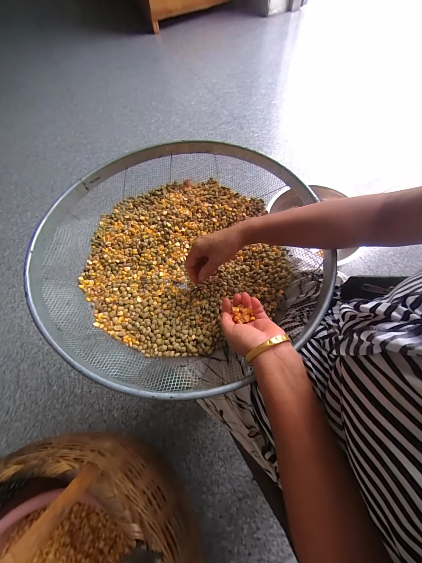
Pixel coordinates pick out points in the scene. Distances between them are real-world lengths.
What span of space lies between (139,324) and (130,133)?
3.620 ft

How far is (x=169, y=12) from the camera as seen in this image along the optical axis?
125.7cm

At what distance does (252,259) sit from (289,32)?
176.0 centimetres

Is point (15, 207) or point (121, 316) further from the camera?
point (15, 207)

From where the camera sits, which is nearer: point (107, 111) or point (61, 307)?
point (61, 307)

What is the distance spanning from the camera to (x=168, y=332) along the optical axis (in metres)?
0.361

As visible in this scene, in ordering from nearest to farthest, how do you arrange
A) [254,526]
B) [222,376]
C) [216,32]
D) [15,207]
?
[222,376] < [254,526] < [15,207] < [216,32]

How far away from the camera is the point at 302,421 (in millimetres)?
207

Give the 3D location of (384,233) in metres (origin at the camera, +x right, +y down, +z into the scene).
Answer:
(0.240, -0.067, 0.287)

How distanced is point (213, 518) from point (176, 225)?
2.517 ft

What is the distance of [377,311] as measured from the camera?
0.183m

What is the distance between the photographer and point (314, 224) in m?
0.316

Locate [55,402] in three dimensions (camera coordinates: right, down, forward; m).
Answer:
(-0.494, 0.385, 0.660)

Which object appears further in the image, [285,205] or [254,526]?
[285,205]

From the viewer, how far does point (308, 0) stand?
127.9 centimetres

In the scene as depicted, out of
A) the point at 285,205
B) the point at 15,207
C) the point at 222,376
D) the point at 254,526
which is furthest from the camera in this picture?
the point at 15,207

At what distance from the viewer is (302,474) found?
0.615ft

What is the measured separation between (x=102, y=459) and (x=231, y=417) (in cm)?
23.7

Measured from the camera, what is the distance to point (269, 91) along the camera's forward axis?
1.138m

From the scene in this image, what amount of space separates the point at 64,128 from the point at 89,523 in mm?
1709

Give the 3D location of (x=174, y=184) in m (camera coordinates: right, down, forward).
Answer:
(-0.089, -0.235, 0.502)

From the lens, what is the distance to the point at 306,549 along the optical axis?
16.6 cm

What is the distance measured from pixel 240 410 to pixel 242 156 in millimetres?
494
